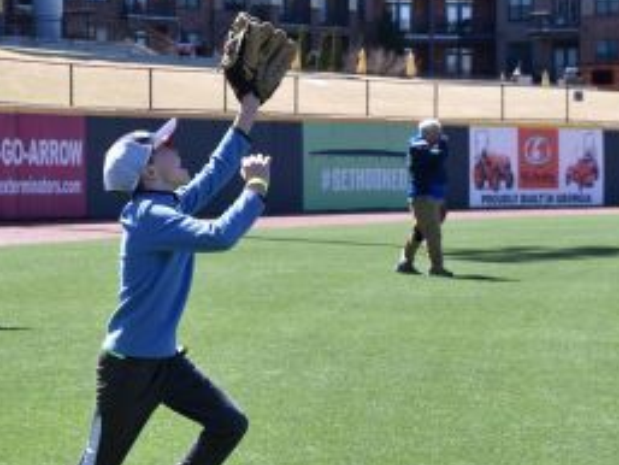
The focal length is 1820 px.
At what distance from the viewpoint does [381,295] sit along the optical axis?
2062cm

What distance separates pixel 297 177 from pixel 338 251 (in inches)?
574

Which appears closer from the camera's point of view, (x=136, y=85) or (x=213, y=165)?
(x=213, y=165)

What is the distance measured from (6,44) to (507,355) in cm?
4768

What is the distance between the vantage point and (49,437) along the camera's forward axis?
10.9 metres

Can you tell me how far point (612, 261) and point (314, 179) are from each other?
1733 centimetres

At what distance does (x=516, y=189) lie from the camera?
4837 cm

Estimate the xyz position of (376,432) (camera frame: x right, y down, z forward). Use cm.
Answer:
(41, 122, 1116)

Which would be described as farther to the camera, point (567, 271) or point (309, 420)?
point (567, 271)

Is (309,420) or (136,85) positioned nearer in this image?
(309,420)

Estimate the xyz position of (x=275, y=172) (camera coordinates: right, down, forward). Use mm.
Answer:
(-777, -1385, 42023)

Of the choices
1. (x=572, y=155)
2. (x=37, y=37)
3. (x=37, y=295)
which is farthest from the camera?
(x=37, y=37)

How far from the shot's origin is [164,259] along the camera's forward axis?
695cm

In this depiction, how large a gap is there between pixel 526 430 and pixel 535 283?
11249 mm

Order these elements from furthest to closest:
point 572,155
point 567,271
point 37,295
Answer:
point 572,155 > point 567,271 > point 37,295

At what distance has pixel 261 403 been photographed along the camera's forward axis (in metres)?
12.4

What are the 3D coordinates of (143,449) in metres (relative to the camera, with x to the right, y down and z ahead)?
(-0.97, 1.27, 10.62)

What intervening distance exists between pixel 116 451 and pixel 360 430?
437cm

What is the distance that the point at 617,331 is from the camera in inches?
674

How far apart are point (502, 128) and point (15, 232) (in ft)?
60.9

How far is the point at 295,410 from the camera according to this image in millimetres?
12063

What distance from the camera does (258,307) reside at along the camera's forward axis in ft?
63.1

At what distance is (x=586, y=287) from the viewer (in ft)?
71.8
